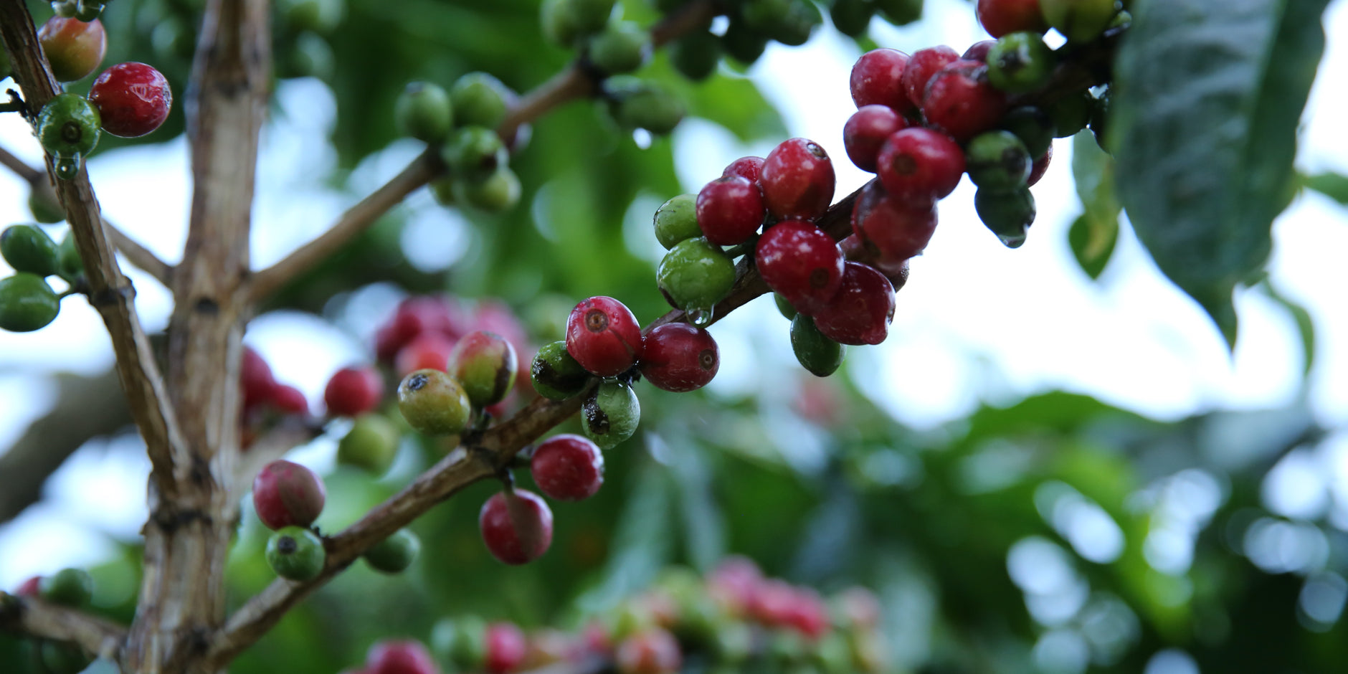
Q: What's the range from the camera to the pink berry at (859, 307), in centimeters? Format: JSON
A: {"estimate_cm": 24.0}
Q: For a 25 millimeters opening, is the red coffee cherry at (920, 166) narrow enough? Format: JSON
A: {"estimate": true}
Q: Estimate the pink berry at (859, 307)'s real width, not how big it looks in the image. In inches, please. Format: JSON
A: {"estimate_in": 0.5}
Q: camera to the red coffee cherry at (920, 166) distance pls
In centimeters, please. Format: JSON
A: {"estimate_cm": 22.2}
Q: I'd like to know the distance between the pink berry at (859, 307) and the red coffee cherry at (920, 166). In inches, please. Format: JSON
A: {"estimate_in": 1.1}
